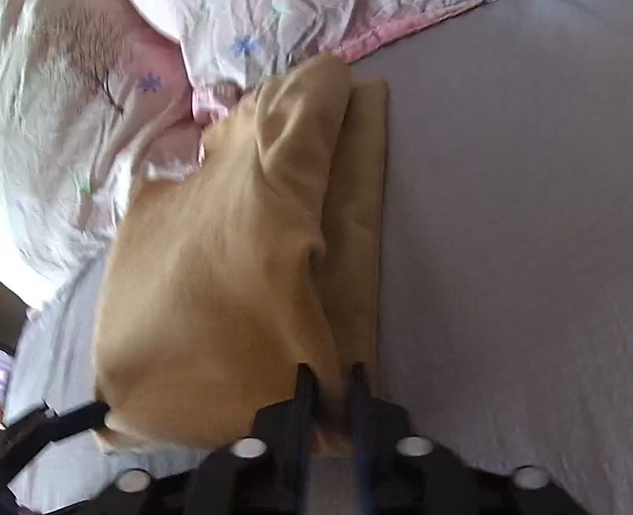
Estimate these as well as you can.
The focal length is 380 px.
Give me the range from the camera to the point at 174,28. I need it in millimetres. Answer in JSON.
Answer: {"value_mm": 254}
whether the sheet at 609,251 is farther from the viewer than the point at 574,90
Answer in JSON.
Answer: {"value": false}
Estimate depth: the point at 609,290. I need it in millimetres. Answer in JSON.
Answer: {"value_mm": 107}
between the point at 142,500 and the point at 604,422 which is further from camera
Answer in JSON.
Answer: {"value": "point at 604,422"}
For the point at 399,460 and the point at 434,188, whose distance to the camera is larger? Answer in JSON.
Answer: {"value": "point at 434,188"}
